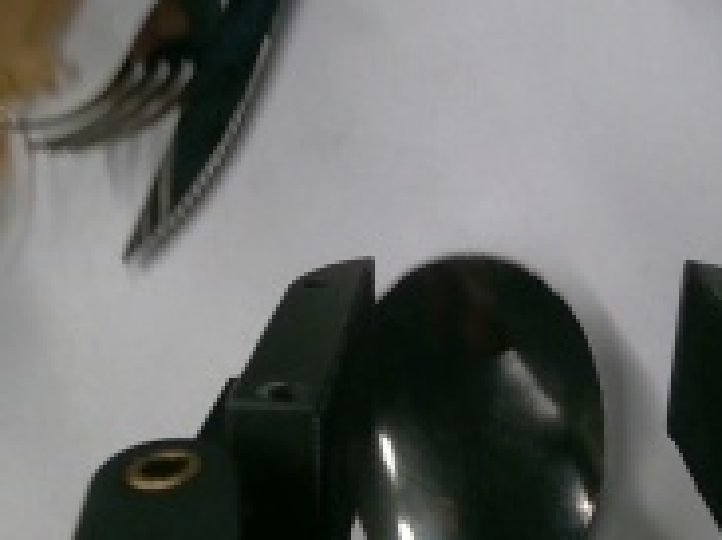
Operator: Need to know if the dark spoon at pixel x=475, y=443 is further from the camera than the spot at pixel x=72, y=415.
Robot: no
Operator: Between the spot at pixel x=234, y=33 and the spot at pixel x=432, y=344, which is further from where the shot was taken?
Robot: The spot at pixel x=234, y=33 is further away.
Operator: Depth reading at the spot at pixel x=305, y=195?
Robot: Approximately 16.1 centimeters.
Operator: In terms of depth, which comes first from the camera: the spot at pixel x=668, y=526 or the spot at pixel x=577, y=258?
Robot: Looks like the spot at pixel x=668, y=526.
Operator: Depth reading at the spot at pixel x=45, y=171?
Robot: Estimated at 18.9 centimeters.
